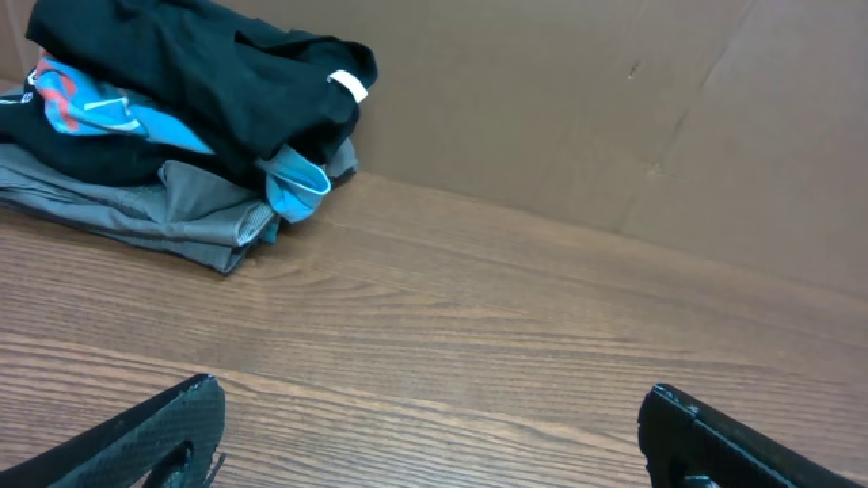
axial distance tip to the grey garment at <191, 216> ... 9.6 inches
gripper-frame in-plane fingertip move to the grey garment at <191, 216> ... left 7.5 inches / down 2.3 inches
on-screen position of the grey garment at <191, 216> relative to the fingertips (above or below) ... above
